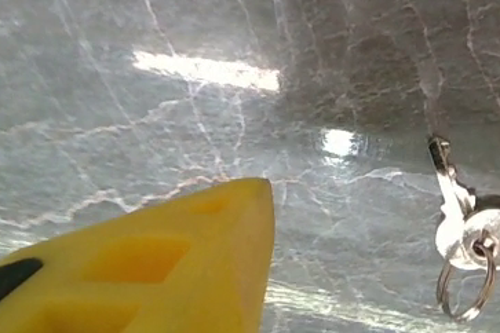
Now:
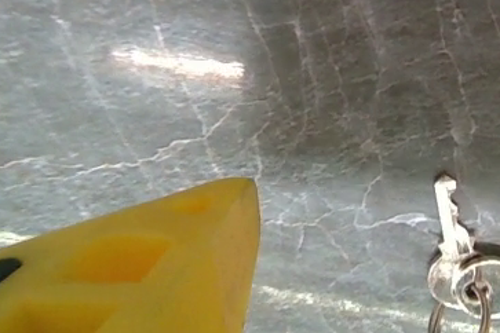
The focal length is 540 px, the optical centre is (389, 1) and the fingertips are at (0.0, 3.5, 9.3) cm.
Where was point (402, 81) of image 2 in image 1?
[372, 36]
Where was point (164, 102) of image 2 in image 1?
[153, 64]
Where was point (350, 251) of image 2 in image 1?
[331, 206]
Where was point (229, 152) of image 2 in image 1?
[214, 111]
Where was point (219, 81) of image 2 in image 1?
[203, 43]
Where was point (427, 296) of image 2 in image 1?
[411, 252]
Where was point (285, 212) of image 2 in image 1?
[268, 169]
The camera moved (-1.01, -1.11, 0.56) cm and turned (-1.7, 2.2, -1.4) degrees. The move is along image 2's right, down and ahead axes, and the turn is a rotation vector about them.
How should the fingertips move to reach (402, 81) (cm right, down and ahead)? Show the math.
Same point in image 1: (372, 36)
Lens distortion: small
Corrected for the turn = (372, 36) rotated by (1.7, -2.2, 1.4) degrees = (351, 19)
Shift in y = 19 - 81 = -62 px
Pixels from centre = 19 - 1 = 18 px
Depth = (focal length × move down - pixels from centre × move ahead) / shift = (540 × (-1.11) - 18 × 0.56) / (-62) = (-599.4 - 10.08) / (-62) = -609.48 / (-62) = 9.8 cm
Right of the camera = (x - centre x) × depth / focal length = (402 - 389) × 9.8 / 540 = 0.2 cm
Down from the camera = (y - centre y) × depth / focal length = (81 - 1) × 9.8 / 540 = 1.5 cm
Offset = (right, down, depth) - fingertips = (0.2, 1.5, 9.8) - (0.0, 3.5, 9.3) = (0.2, -2.0, 0.5) cm
Would the fingertips close on that exact spot? maybe
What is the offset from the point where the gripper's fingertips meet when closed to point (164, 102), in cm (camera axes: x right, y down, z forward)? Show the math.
Same point in image 1: (153, 64)
Lens distortion: small
Corrected for the turn = (153, 64) rotated by (1.7, -2.2, 1.4) degrees = (127, 43)
Shift in y = 43 - 102 = -59 px
Pixels from centre = 43 - 1 = 42 px
Depth = (focal length × move down - pixels from centre × move ahead) / shift = (540 × (-1.11) - 42 × 0.56) / (-59) = (-599.4 - 23.52) / (-59) = -622.92 / (-59) = 10.6 cm
Right of the camera = (x - centre x) × depth / focal length = (164 - 389) × 10.6 / 540 = -4.4 cm
Down from the camera = (y - centre y) × depth / focal length = (102 - 1) × 10.6 / 540 = 2.0 cm
Offset = (right, down, depth) - fingertips = (-4.4, 2.0, 10.6) - (0.0, 3.5, 9.3) = (-4.4, -1.5, 1.3) cm
Would the fingertips close on that exact spot? no
